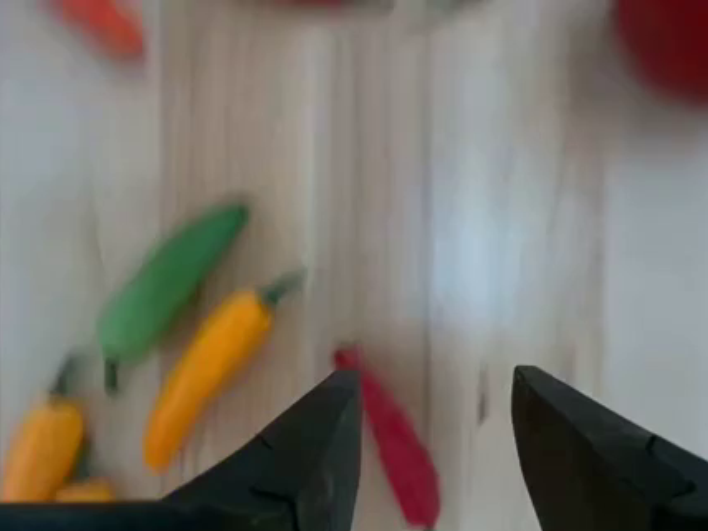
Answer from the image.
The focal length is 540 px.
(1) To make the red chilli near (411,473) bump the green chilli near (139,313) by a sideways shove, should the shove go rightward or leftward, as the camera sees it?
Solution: leftward
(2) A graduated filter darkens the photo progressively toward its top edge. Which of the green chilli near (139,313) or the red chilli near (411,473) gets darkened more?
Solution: the green chilli
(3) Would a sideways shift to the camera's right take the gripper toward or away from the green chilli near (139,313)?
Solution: away from
